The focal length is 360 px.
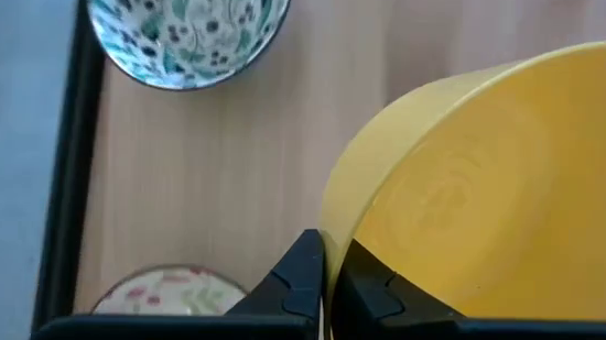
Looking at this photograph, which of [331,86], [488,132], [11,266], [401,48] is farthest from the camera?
[11,266]

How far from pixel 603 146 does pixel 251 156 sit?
0.171 meters

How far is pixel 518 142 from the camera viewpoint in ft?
0.395

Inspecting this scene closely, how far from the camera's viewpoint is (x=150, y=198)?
0.777 feet

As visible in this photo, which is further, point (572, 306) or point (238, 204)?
point (238, 204)

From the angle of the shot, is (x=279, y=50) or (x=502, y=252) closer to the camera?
(x=502, y=252)

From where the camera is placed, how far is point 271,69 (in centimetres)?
23.0

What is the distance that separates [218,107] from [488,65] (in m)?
0.186

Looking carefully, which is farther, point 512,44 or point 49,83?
point 49,83

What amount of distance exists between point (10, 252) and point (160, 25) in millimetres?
1097

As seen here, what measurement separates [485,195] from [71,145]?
0.266 metres

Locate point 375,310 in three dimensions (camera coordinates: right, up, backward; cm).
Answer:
(1.2, -2.4, -6.0)

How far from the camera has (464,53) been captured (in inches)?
9.98

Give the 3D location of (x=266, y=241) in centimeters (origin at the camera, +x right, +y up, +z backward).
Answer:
(-2.4, -4.6, -22.4)

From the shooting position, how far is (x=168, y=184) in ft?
0.771

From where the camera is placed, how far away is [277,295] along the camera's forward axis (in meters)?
0.063

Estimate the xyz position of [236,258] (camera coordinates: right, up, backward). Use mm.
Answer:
(-43, -57, -227)

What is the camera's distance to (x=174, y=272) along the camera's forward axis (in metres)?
0.225

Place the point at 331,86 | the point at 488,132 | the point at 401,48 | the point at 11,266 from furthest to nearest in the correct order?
the point at 11,266, the point at 401,48, the point at 331,86, the point at 488,132

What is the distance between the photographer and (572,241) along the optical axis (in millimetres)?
127

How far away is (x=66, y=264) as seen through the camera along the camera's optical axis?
25.6 centimetres

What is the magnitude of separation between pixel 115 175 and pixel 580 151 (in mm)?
252

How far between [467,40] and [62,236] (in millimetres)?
326
